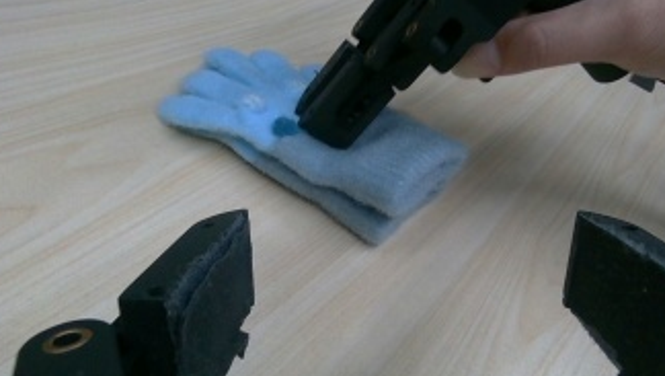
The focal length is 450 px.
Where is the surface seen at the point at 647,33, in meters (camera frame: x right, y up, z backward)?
(0.107, 0.053, -0.144)

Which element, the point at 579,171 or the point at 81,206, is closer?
the point at 81,206

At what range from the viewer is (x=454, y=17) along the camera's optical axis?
138mm

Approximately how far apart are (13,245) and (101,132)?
6.2 centimetres

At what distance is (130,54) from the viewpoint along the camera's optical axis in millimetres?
245

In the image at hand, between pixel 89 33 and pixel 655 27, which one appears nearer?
pixel 655 27

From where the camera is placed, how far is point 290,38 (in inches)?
11.52

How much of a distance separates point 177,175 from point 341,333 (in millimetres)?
96

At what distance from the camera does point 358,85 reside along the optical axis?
17.8 centimetres

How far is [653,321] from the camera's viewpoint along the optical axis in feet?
0.228

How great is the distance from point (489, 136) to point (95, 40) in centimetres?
22.4

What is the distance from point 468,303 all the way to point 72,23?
0.247 m

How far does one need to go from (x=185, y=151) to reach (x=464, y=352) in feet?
0.477

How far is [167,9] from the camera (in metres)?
0.284

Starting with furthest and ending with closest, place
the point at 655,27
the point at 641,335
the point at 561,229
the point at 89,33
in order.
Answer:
the point at 89,33, the point at 561,229, the point at 655,27, the point at 641,335

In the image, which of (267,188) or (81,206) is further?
(267,188)

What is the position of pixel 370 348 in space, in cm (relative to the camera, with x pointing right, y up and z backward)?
(1.4, -5.7, -15.6)

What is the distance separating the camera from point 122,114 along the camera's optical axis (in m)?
0.213

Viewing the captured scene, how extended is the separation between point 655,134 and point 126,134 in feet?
1.150

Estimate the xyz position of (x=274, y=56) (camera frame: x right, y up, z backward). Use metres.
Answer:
(-0.030, 0.070, -0.244)

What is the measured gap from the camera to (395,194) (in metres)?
0.177

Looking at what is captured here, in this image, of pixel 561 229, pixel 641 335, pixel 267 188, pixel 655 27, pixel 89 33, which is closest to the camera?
pixel 641 335

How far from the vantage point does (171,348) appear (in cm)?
6.6
